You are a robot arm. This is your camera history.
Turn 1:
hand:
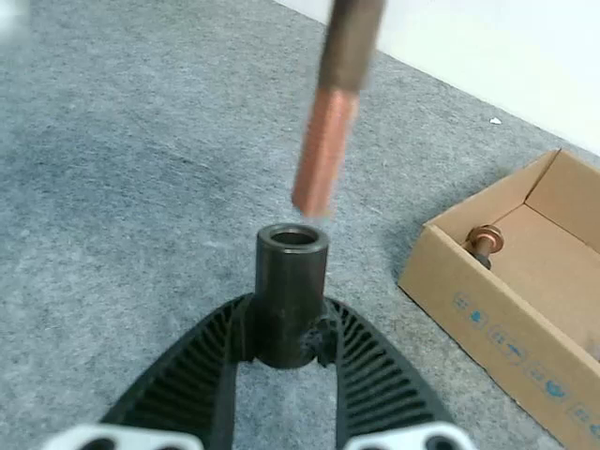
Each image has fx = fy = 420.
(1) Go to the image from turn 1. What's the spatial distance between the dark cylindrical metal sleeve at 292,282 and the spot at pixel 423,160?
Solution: In the real scene, the dark cylindrical metal sleeve at 292,282 and the spot at pixel 423,160 are separated by 0.276 metres, point to point.
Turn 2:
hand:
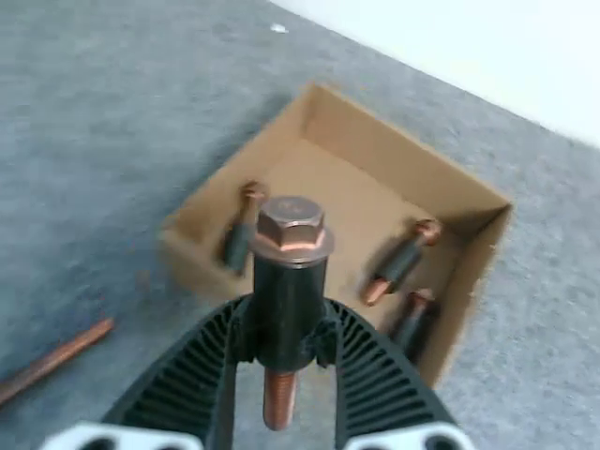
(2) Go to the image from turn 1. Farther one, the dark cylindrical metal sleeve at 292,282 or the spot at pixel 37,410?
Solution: Comparing the dark cylindrical metal sleeve at 292,282 with the spot at pixel 37,410, the object at greater depth is the spot at pixel 37,410.
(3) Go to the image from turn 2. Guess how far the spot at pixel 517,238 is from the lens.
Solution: The z-distance from the camera to the spot at pixel 517,238 is 0.320 metres.
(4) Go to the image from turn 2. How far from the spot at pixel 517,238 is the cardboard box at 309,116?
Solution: The real-world distance between the cardboard box at 309,116 and the spot at pixel 517,238 is approximately 0.181 metres.
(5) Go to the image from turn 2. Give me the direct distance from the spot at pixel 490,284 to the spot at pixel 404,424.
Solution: Measured point to point, the spot at pixel 490,284 and the spot at pixel 404,424 are 0.240 metres apart.
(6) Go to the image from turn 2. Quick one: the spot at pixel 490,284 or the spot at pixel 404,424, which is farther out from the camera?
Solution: Of the spot at pixel 404,424 and the spot at pixel 490,284, the camera is farther from the spot at pixel 490,284.
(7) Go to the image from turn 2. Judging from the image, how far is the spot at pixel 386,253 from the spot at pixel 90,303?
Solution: The direct distance between the spot at pixel 386,253 and the spot at pixel 90,303 works out to 0.183 metres.
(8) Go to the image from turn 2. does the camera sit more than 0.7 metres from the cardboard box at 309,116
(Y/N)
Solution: N
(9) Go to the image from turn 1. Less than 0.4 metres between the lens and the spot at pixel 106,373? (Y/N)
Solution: Y
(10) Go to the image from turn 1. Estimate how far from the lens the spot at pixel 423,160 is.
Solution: Relative to the camera, the spot at pixel 423,160 sits at a depth of 0.353 metres.
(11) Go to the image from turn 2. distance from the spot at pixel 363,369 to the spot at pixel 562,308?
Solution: Measured in 3D, the distance from the spot at pixel 363,369 to the spot at pixel 562,308 is 0.260 metres.
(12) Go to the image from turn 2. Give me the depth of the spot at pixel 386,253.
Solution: The distance between the lens and the spot at pixel 386,253 is 0.288 metres.
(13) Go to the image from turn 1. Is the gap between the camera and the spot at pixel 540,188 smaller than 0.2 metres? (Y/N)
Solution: N
